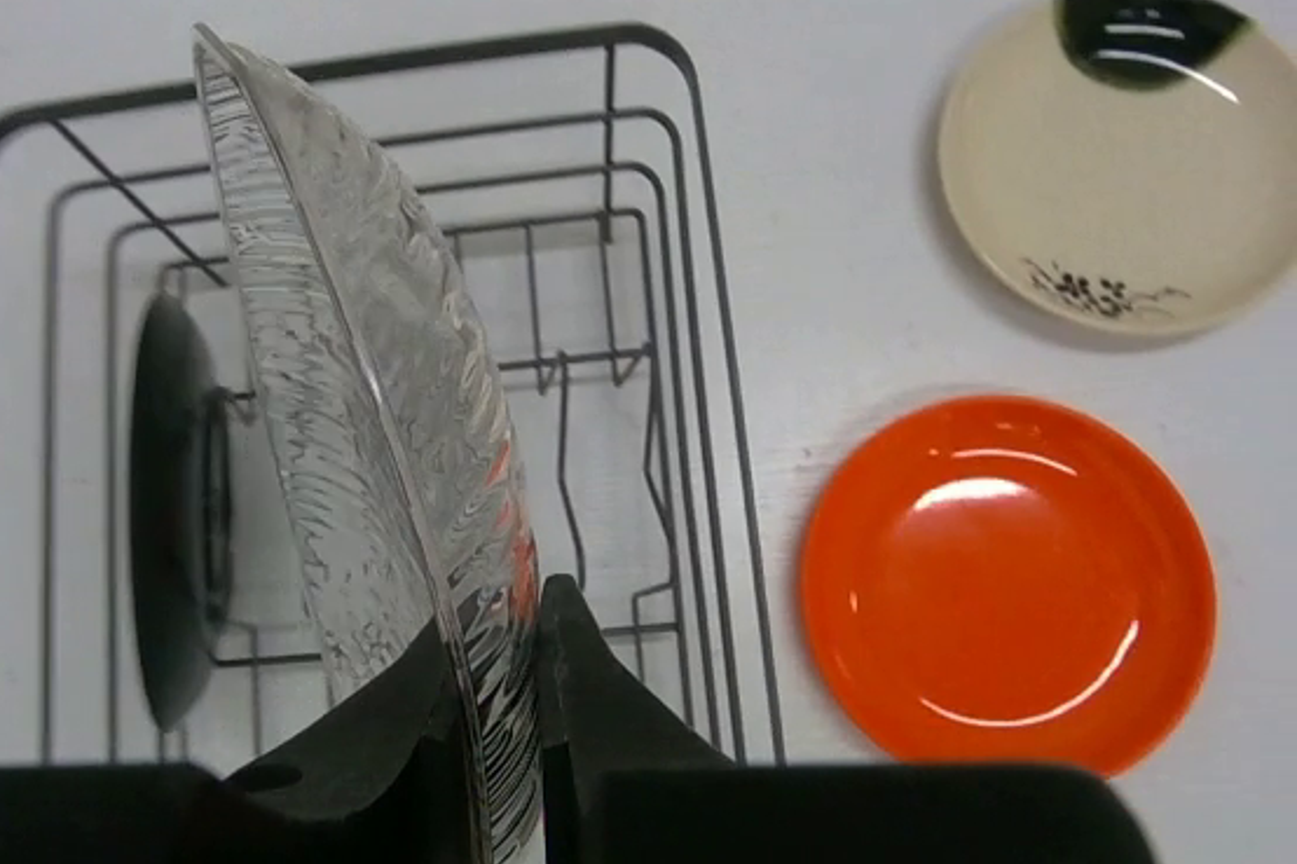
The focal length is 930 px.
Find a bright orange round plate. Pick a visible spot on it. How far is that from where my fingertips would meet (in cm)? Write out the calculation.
Where the fingertips would meet: at (519, 596), depth ≈ 14.9 cm
Bright orange round plate: at (1007, 574), depth ≈ 35.6 cm
Forward = object depth - fingertip depth = 35.6 - 14.9 = 20.7 cm
Right of the fingertips ≈ 18.2 cm
Down from the fingertips ≈ 1.9 cm
Total distance = sqrt(forward^2 + right^2 + down^2) = sqrt(20.7^2 + 18.2^2 + 1.9^2) = 27.6 cm
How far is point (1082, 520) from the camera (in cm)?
35.6
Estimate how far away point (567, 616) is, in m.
0.121
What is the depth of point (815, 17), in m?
0.408
